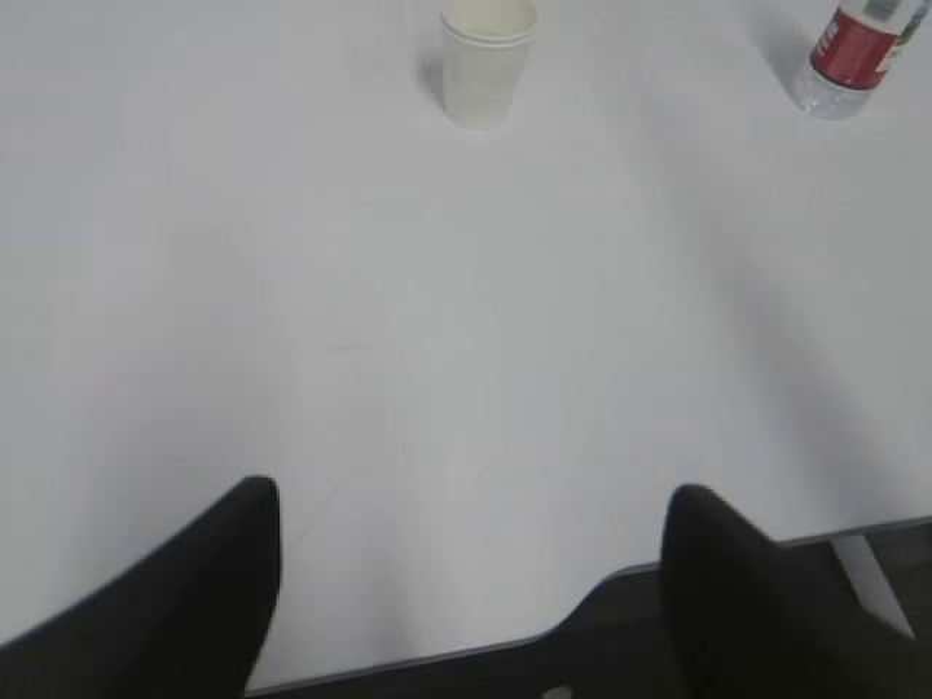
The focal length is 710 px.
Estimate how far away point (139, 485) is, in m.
0.328
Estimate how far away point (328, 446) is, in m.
0.348
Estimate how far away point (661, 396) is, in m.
0.384
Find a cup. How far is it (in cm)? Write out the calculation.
Position in the image: (490, 61)
Endpoints: (440, 65), (523, 65)
Apparent size = 523 - 440 = 83 px
Actual size ~ 5.7 cm
Distance = focal length * actual size / apparent size = 710 * 5.7 / 83 = 48.8 cm
